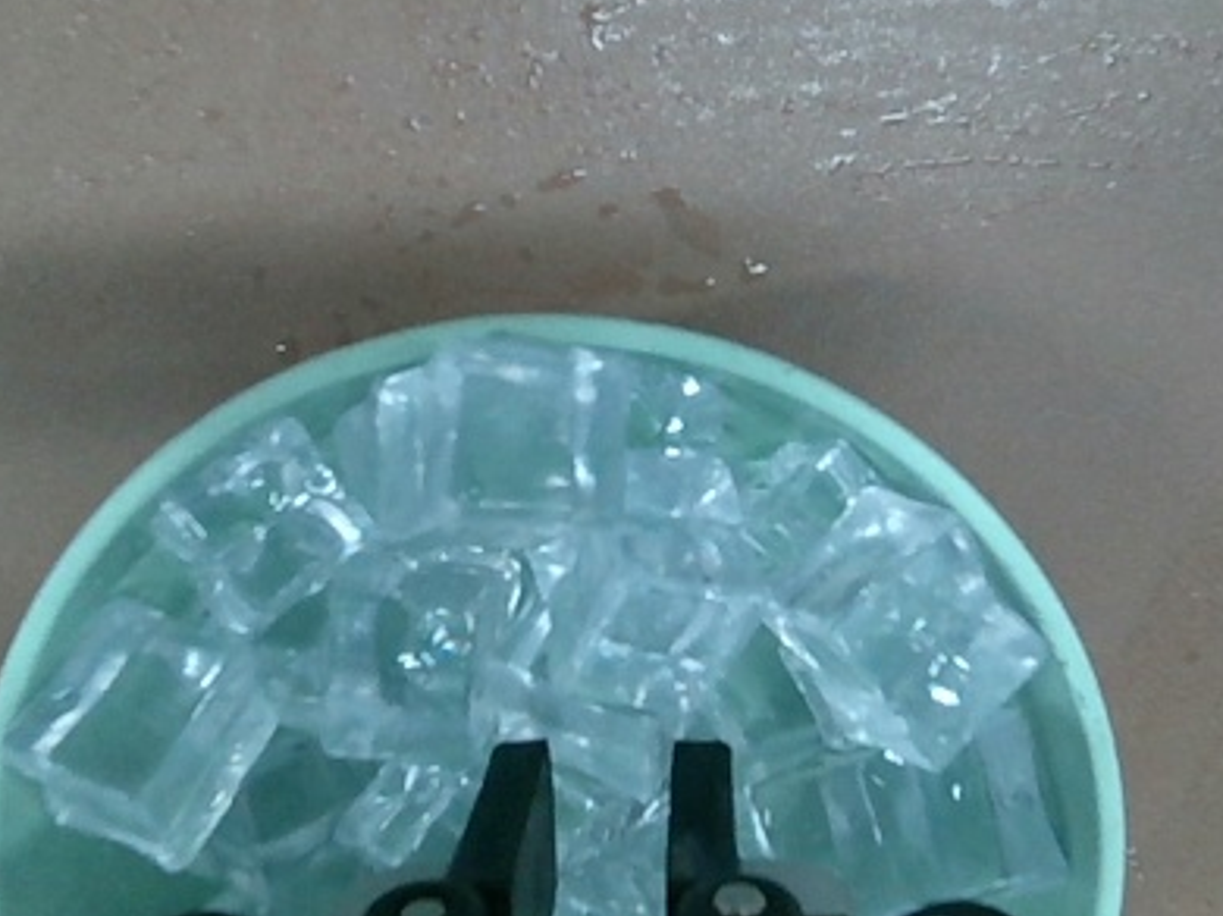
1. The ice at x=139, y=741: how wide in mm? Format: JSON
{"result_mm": 26}
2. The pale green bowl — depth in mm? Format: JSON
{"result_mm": 145}
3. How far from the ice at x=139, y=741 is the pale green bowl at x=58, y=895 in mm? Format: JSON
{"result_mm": 21}
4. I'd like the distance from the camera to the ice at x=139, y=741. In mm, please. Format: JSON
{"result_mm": 145}
